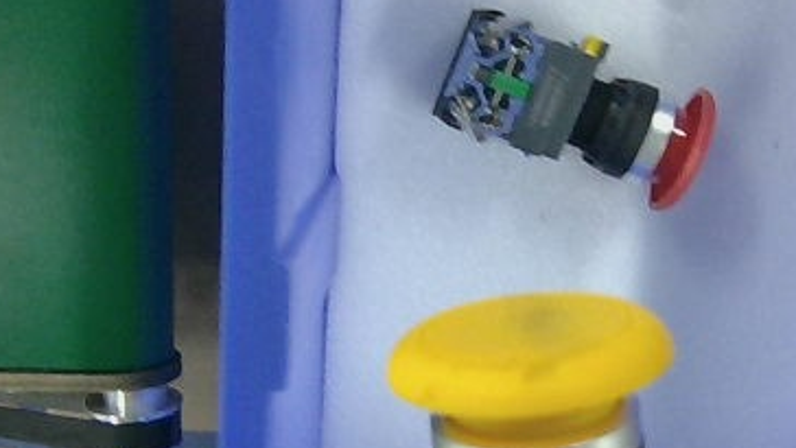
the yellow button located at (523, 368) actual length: 41 mm
